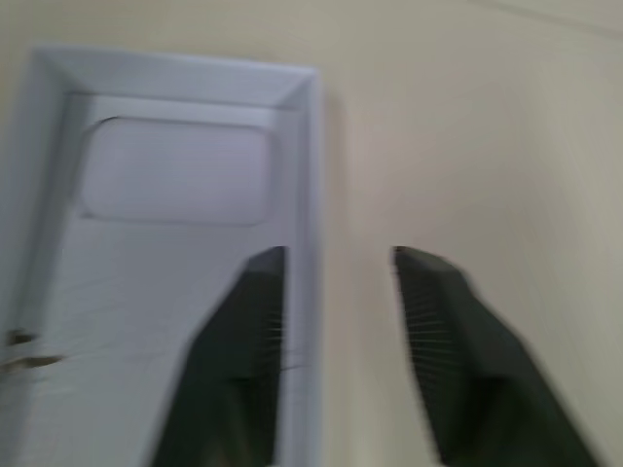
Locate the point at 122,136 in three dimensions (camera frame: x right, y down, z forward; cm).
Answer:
(-6.6, -3.5, 13.8)

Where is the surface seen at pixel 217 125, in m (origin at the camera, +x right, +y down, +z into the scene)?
(-0.033, -0.040, 0.144)

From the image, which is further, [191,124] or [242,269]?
[191,124]

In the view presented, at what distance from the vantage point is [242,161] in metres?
0.141

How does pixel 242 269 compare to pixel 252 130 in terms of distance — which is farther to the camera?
pixel 252 130

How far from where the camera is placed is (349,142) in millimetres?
148

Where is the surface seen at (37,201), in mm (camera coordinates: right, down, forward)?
(-89, -10, 126)

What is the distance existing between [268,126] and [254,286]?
88 millimetres

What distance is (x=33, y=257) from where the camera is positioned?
0.122 metres

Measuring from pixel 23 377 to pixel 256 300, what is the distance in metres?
0.087

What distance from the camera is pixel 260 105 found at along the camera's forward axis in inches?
5.79

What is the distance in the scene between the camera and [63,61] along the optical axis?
0.129 metres

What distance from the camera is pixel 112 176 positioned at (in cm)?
13.3

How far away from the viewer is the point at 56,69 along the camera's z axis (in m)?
0.132

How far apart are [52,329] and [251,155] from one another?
85mm

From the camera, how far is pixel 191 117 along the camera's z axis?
0.143 meters

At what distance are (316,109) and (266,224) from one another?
0.046 m

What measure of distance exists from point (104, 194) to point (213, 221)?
3.8cm

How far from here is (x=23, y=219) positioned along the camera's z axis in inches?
4.77

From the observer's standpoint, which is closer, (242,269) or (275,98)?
(242,269)

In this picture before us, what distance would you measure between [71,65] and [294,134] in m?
0.080
